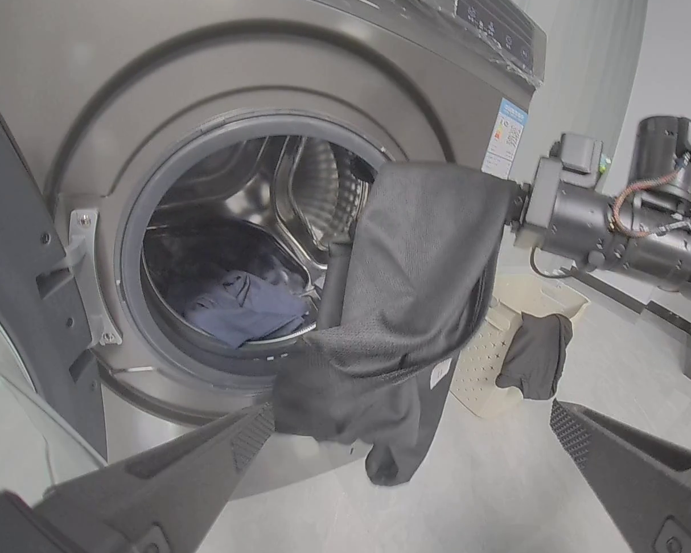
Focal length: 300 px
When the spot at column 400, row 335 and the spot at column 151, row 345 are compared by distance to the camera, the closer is the spot at column 400, row 335.
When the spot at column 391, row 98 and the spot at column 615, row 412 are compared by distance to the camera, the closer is the spot at column 391, row 98.
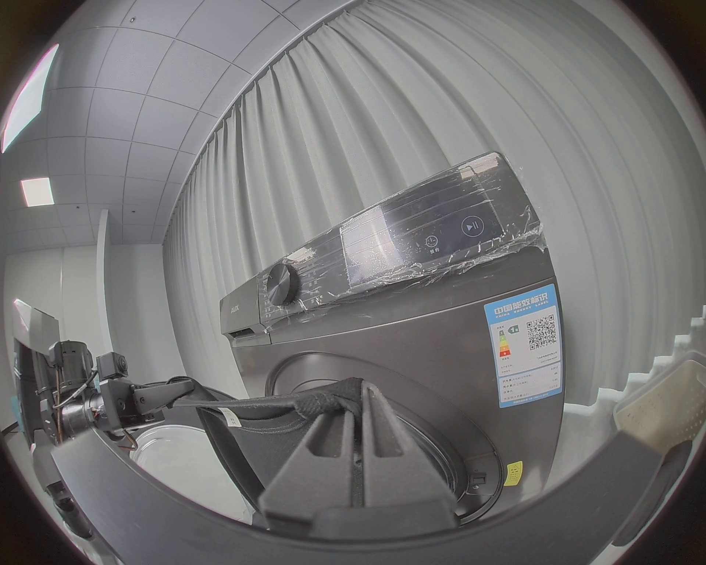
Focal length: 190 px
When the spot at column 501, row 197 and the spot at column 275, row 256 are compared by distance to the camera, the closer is the spot at column 501, row 197.
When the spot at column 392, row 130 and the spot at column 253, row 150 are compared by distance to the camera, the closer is the spot at column 392, row 130.
